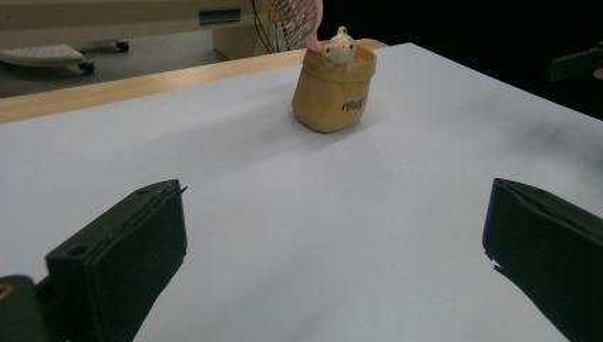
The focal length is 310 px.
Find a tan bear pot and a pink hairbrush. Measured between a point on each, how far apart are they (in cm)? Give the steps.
Tan bear pot: pixel (329, 101), depth: about 31.4 cm
Pink hairbrush: pixel (296, 14), depth: about 27.5 cm
Gap in the image plane: about 7.7 cm
Depth gap = 31.4 - 27.5 = 3.9 cm
Total distance = sqrt(gap in the image plane^2 + depth gap^2) = sqrt(7.7^2 + 3.9^2) = 8.6 cm
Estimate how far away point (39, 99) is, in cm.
35.0
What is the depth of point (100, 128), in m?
0.295
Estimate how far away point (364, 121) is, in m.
0.373
